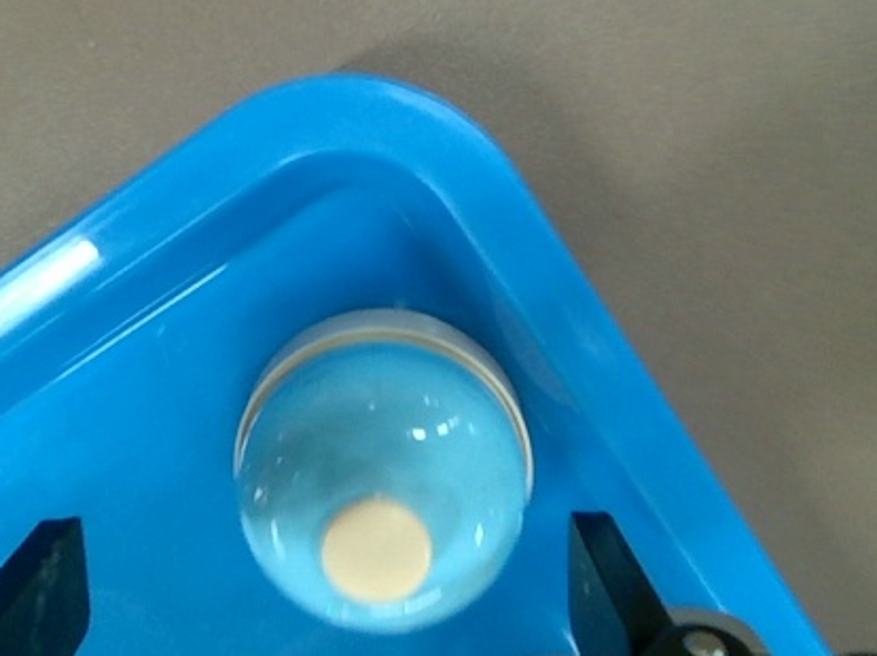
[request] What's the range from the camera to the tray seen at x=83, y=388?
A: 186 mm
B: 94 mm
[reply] A: 186 mm
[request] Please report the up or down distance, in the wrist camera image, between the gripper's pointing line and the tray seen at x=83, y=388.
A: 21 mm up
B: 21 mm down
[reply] A: 21 mm up
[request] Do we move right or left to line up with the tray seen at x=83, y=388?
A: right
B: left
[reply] B: left
